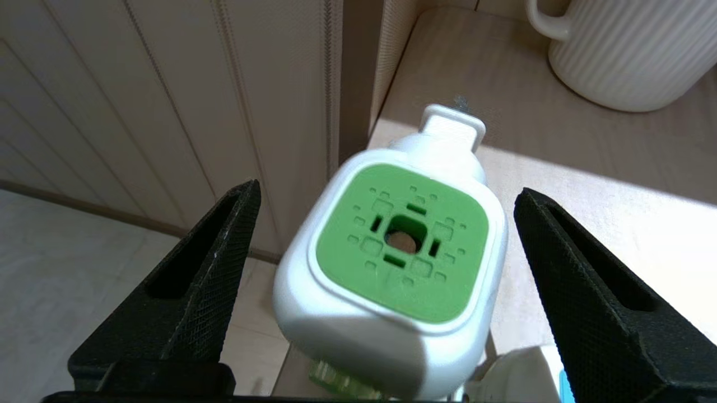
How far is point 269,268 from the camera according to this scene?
96.5 cm

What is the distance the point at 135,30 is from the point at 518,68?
494 mm

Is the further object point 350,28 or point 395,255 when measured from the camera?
point 350,28

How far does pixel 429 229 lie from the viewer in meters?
0.082

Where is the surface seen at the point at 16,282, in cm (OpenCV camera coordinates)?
(-89.9, 19.6, 93.2)

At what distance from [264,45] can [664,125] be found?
411mm

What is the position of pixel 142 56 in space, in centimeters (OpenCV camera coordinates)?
(-31.9, -21.8, 52.0)

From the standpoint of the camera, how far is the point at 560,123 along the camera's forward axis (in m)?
0.231

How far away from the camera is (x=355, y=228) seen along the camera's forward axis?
8.2cm

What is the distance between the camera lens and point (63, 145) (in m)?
0.787

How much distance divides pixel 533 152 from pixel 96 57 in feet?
2.089

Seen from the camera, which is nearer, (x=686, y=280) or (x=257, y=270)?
(x=686, y=280)

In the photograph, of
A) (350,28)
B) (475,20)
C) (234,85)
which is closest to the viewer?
(350,28)

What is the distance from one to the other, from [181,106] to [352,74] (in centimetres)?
50.5

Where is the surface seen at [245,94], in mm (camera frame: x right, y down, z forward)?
(-172, -165, 529)

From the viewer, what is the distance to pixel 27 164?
2.961 feet

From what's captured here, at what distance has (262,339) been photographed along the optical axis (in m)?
0.872

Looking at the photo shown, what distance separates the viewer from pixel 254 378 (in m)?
0.836

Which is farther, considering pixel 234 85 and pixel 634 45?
pixel 234 85

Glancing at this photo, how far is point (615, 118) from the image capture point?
239 mm

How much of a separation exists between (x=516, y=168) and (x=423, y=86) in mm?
82

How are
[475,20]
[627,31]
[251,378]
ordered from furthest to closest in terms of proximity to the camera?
[251,378] > [475,20] > [627,31]
